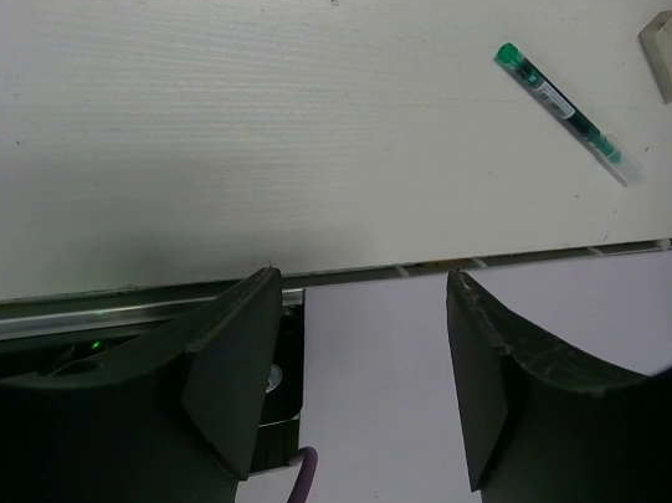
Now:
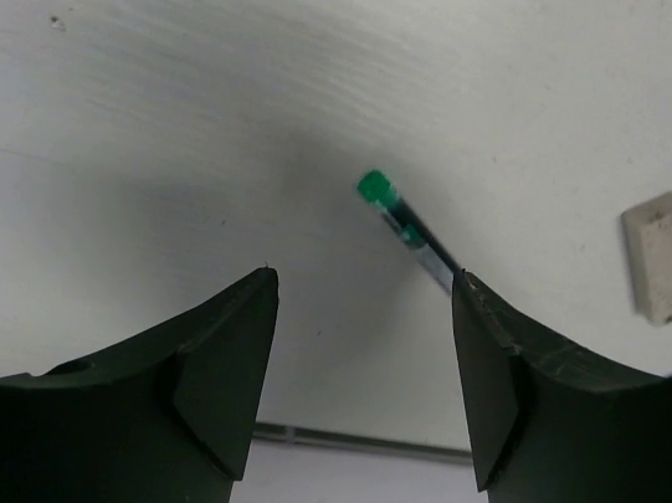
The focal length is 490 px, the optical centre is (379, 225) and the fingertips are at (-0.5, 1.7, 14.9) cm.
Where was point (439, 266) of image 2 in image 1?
[555, 94]
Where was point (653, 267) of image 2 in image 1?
[669, 59]
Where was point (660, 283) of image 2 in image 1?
out of view
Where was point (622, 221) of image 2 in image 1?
[640, 39]
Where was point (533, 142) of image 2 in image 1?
[581, 2]
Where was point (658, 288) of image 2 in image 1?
out of view
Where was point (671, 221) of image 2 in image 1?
[670, 24]
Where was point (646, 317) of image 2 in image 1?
out of view
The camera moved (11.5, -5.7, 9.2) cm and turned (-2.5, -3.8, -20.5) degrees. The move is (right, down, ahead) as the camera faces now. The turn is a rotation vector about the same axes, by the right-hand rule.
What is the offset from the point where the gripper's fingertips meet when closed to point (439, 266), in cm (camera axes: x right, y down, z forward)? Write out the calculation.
In image 1: (555, 94)
Lens distortion: small
Without the rotation = (555, 94) rotated by (2.5, 3.8, 20.5) degrees = (634, 146)
Shift in x = 634 − 439 = 195 px
Pixels from centre = 634 − 379 = 255 px
Depth = (focal length × move right − pixels from centre × move ahead) / shift = (490 × 11.5 − 255 × 9.2) / 195 = (5635 − 2346) / 195 = 3289 / 195 = 16.9 cm
Right of the camera = (x − centre x) × depth / focal length = (439 − 379) × 16.9 / 490 = 2.1 cm
Down from the camera = (y − centre y) × depth / focal length = (266 − 225) × 16.9 / 490 = 1.4 cm
Offset = (right, down, depth) − fingertips = (2.1, 1.4, 16.9) − (-0.5, 1.7, 14.9) = (2.6, -0.3, 2.0) cm
Between the fingers? maybe
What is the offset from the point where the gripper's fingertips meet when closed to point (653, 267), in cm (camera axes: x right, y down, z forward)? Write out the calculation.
In image 1: (669, 59)
Lens distortion: small
Without the rotation = (669, 59) rotated by (2.5, 3.8, 20.5) degrees = (765, 152)
Shift in y = 152 − 267 = -115 px
Pixels from centre = 152 − 225 = -73 px
Depth = (focal length × move down − pixels from centre × move ahead) / shift = (490 × (-5.7) − (-73) × 9.2) / (-115) = (-2793 − (-671.6)) / (-115) = -2121.4 / (-115) = 18.4 cm
Right of the camera = (x − centre x) × depth / focal length = (653 − 379) × 18.4 / 490 = 10.3 cm
Down from the camera = (y − centre y) × depth / focal length = (267 − 225) × 18.4 / 490 = 1.6 cm
Offset = (right, down, depth) − fingertips = (10.3, 1.6, 18.4) − (-0.5, 1.7, 14.9) = (10.8, -0.1, 3.5) cm
Between the fingers? no
